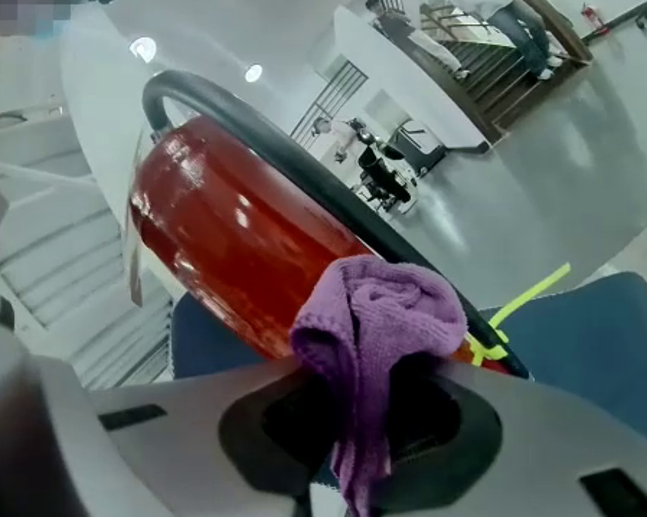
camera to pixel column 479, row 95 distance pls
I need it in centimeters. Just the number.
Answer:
159.9
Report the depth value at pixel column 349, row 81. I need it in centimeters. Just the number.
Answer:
438.4
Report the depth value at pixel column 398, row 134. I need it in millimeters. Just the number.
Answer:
3465
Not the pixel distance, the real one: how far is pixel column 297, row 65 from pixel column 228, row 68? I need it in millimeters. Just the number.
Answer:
1805
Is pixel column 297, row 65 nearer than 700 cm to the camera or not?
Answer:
yes
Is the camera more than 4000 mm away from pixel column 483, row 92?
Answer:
no
